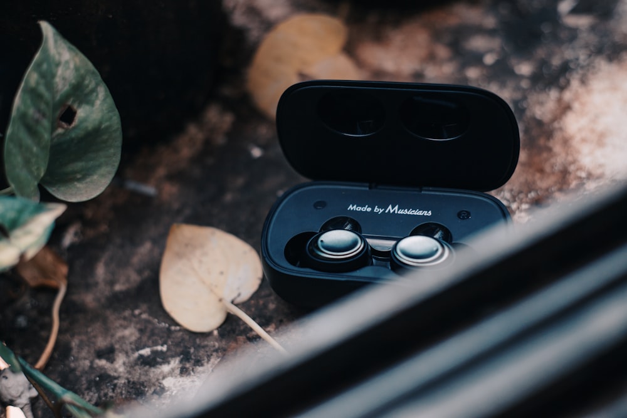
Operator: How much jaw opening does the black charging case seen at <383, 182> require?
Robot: 7.3 centimeters
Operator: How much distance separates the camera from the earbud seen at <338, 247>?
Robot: 28.9 centimeters
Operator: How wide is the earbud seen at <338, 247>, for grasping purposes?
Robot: 1.9 centimeters
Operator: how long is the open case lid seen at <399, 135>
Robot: 8.2 centimeters
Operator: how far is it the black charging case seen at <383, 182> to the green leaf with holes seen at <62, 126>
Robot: 10.9 centimeters
